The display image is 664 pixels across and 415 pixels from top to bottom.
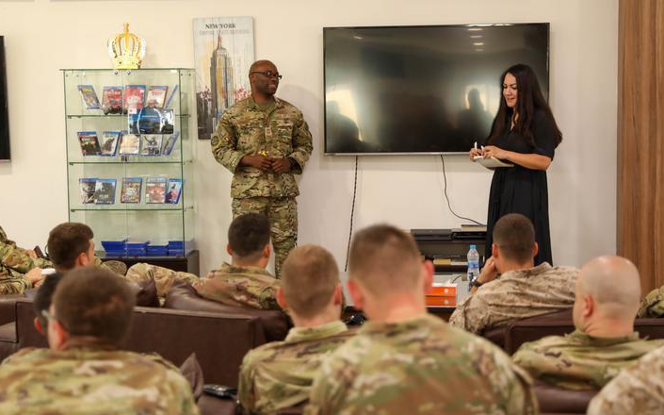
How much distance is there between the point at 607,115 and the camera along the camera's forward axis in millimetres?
6089

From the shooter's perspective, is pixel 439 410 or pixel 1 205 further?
pixel 1 205

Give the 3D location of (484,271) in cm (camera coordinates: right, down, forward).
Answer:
(62, 26, 348)

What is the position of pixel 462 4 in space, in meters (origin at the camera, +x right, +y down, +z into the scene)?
(0.94, -1.45, 6.09)

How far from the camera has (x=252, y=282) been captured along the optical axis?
3.17 m

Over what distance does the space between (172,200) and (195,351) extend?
3.31 metres

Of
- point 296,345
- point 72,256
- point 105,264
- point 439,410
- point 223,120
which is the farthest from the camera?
point 223,120

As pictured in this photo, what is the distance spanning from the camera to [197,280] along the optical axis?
345 cm

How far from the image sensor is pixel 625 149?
19.0 ft

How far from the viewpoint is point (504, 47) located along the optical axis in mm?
6029

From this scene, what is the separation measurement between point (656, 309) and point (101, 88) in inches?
170

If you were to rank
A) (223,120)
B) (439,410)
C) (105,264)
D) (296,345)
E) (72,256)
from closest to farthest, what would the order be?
(439,410) → (296,345) → (72,256) → (105,264) → (223,120)

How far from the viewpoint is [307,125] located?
6.07 m

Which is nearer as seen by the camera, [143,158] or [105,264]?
[105,264]

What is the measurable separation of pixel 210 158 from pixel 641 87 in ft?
10.1

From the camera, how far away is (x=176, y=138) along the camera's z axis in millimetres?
6090

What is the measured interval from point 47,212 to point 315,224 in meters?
2.06

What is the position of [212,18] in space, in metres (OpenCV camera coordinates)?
(-0.87, -1.38, 6.18)

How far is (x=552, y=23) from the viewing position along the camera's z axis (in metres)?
6.06

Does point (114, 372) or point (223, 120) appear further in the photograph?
point (223, 120)

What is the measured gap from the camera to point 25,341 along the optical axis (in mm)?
3179

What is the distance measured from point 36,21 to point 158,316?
4.07m

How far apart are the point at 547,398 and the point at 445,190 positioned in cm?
424
